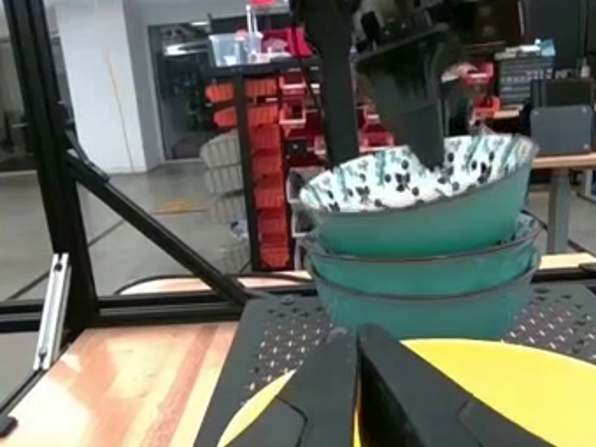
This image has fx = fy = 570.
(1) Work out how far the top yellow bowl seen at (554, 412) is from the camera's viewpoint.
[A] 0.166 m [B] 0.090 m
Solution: A
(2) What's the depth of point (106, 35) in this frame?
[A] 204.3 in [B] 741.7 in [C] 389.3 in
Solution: A
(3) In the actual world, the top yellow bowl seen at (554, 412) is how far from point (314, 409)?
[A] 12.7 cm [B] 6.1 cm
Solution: A
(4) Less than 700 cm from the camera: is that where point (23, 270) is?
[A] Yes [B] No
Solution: A
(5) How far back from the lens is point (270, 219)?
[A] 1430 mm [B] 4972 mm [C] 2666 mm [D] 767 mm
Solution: C
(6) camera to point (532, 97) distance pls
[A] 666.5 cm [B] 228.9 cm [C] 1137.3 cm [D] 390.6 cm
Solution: B
